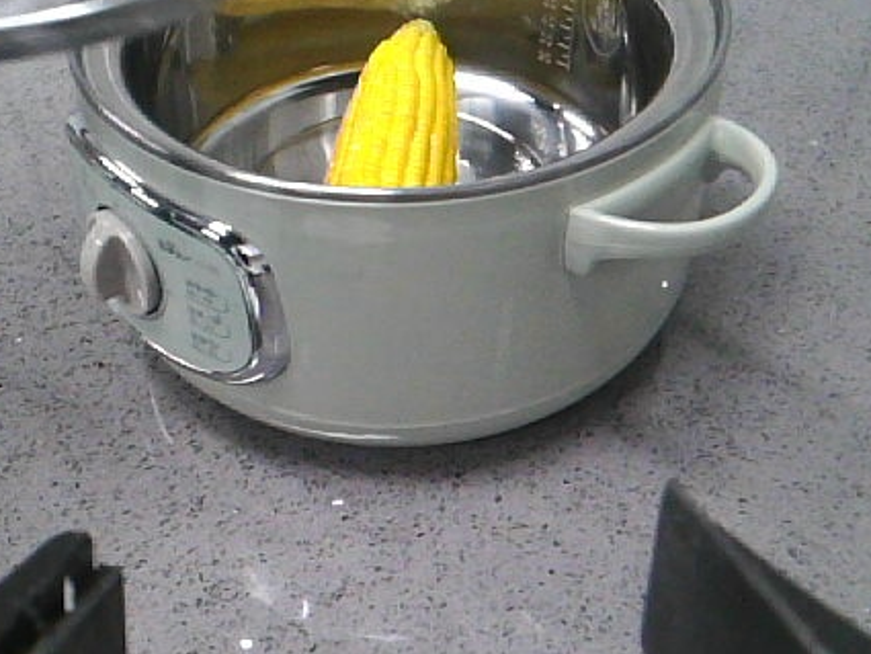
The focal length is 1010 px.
Question: What is the remaining forward travel for the fingers to reach the pot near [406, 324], in m? Answer in JSON.
Answer: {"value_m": 0.206}

Question: What is the remaining forward travel for the fingers to reach the yellow corn, in m? Answer in JSON.
Answer: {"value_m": 0.310}

Question: Which way should you move, and how far in each direction, so you point directly at the yellow corn, in m? Answer in JSON. Count left and down as positive.
Answer: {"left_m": -0.009, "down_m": -0.009}

Question: Side of the pot with respect to the end effector: left or right? Answer in JSON.
Answer: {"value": "right"}

